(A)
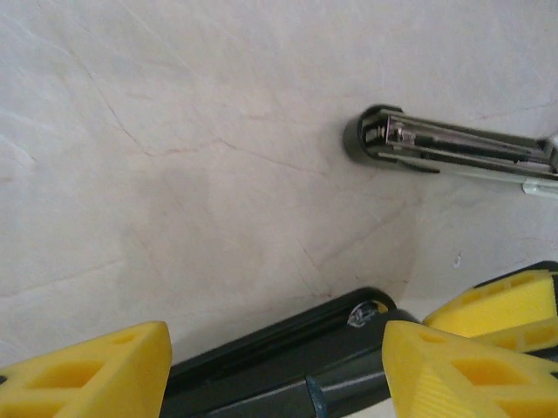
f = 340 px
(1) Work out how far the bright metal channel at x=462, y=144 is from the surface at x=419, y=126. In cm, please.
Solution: approximately 2.8 cm
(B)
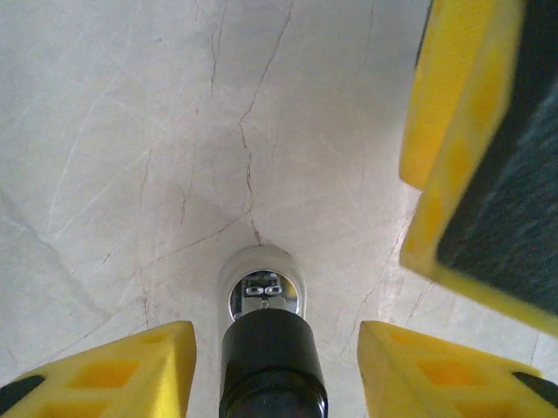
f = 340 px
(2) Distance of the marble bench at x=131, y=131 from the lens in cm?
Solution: approximately 13.2 cm
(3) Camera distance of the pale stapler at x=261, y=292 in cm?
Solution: approximately 13.0 cm
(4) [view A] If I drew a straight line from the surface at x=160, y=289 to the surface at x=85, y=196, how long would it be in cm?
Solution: approximately 5.6 cm
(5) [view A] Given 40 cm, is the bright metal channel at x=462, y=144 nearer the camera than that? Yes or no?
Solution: yes
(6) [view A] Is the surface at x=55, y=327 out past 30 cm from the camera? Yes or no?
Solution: no
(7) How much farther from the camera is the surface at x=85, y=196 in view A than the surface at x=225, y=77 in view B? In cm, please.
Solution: 2.3 cm
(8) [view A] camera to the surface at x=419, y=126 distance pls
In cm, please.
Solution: approximately 17.1 cm
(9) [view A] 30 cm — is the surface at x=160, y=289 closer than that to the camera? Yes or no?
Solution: yes
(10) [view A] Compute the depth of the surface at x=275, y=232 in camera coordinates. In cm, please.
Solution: approximately 18.1 cm
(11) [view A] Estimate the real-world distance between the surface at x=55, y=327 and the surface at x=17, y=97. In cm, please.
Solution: approximately 10.4 cm
